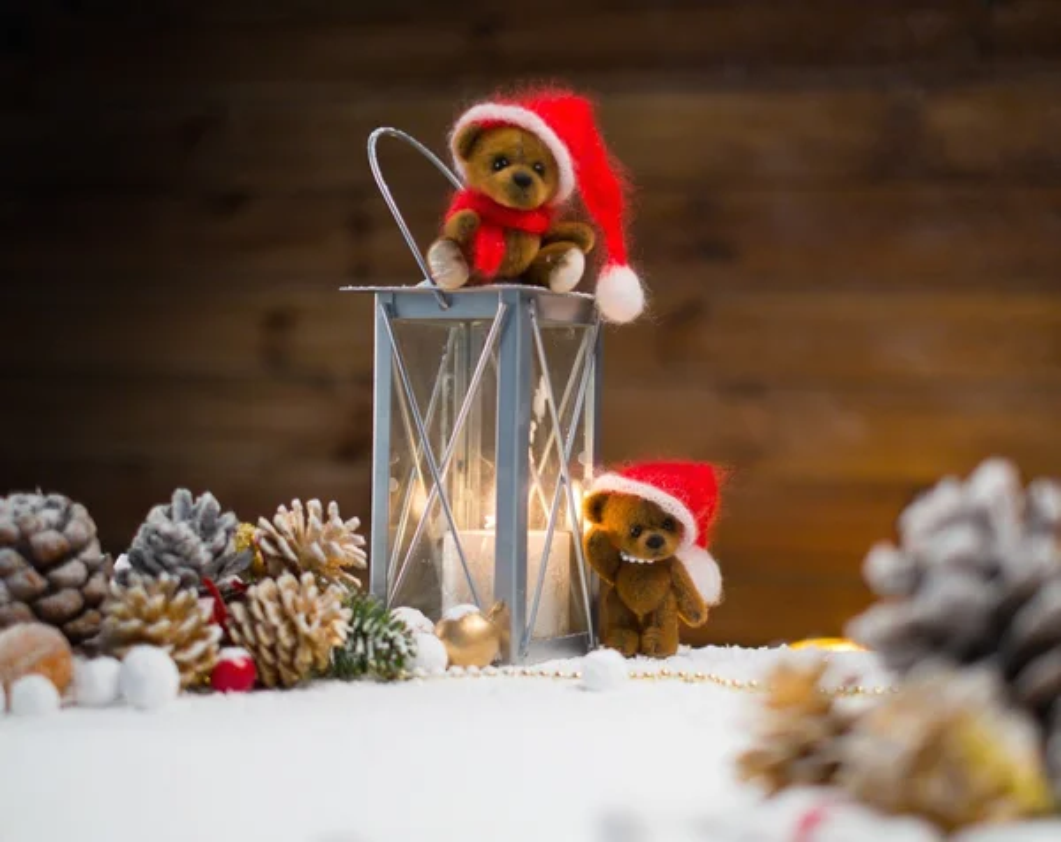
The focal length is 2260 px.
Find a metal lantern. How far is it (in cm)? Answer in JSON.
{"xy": [483, 448], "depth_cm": 103.2}
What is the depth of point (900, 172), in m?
1.34
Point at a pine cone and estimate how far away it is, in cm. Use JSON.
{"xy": [946, 752], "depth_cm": 65.1}
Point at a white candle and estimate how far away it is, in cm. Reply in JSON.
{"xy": [485, 575], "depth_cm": 102.6}
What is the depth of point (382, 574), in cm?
104.5
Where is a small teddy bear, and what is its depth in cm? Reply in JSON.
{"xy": [533, 202], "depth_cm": 101.9}
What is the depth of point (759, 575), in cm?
136.9
